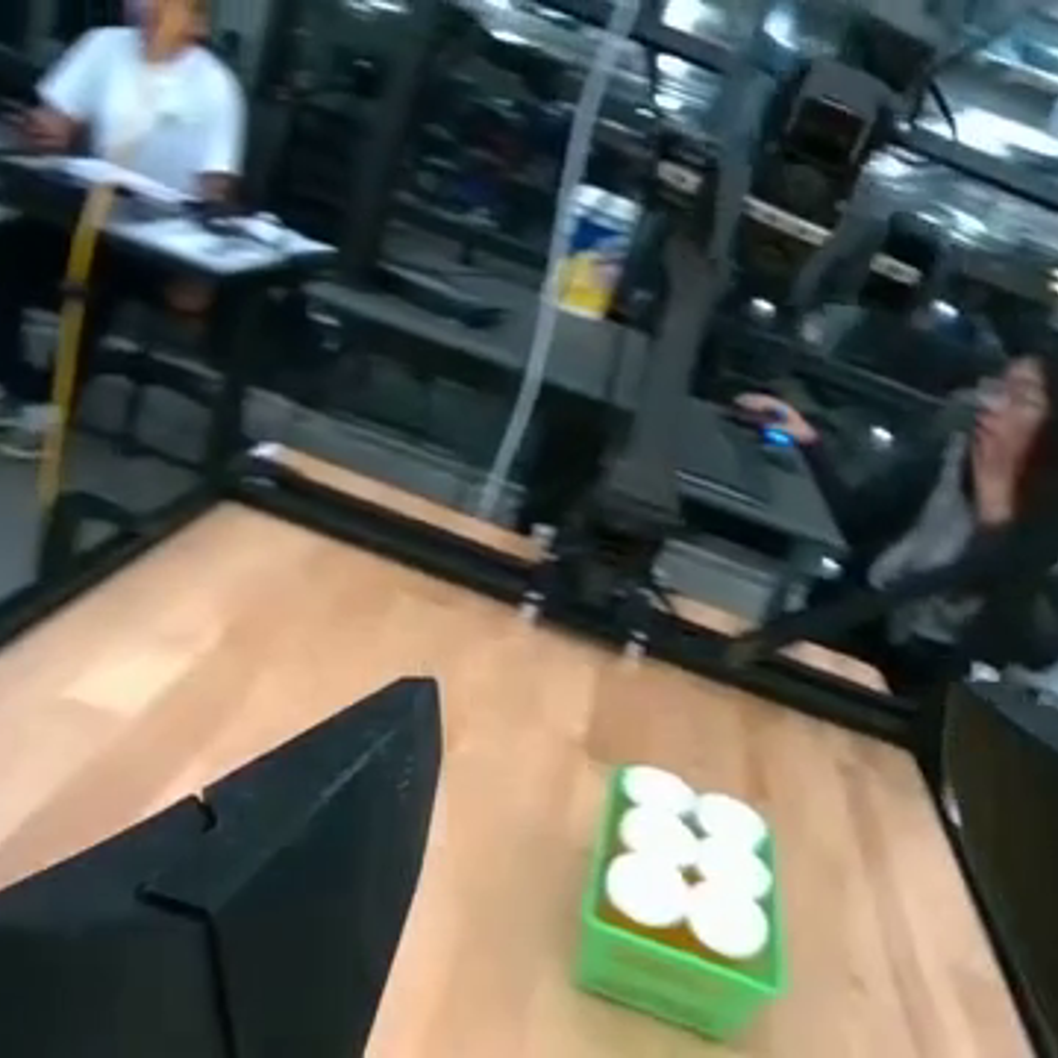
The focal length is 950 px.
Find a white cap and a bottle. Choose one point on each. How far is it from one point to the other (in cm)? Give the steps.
White cap: pixel (650, 886), depth ≈ 52.0 cm
Bottle: pixel (727, 924), depth ≈ 51.6 cm
Offset in the image plane ≈ 4.6 cm
Depth offset = 52.0 − 51.6 = 0.4 cm
Straight-line distance = √(offset in the image plane² + depth offset²) = √(4.6² + 0.4²) = 4.6 cm
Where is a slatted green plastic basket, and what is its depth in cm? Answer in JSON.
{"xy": [656, 980], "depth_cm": 51.7}
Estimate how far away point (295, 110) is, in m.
2.90
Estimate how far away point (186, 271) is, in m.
2.01
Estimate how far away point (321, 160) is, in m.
2.94
